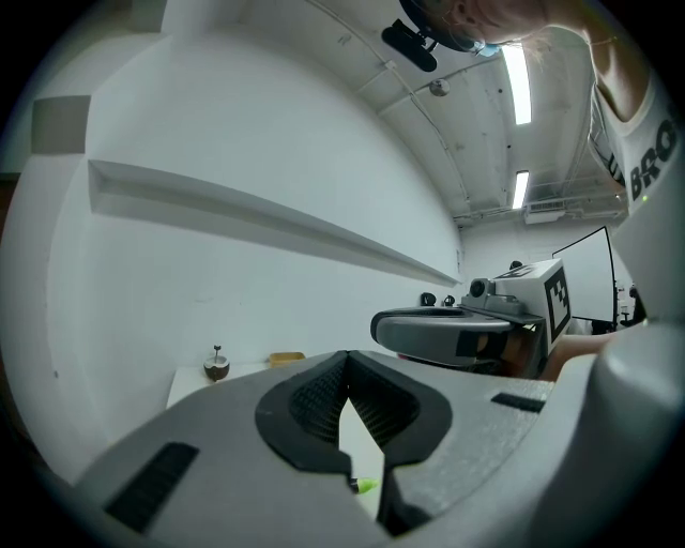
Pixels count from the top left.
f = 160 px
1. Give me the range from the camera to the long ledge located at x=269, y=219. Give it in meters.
Looks like 0.77 meters.
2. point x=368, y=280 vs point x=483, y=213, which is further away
That's point x=483, y=213.
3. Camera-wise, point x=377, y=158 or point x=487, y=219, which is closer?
Closer: point x=377, y=158
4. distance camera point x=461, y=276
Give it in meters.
That's 3.53 meters.
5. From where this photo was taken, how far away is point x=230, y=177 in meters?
Estimated at 0.53 meters.
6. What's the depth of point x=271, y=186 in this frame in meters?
The depth is 0.65 meters.
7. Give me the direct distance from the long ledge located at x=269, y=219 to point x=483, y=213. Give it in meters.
About 4.60 meters.
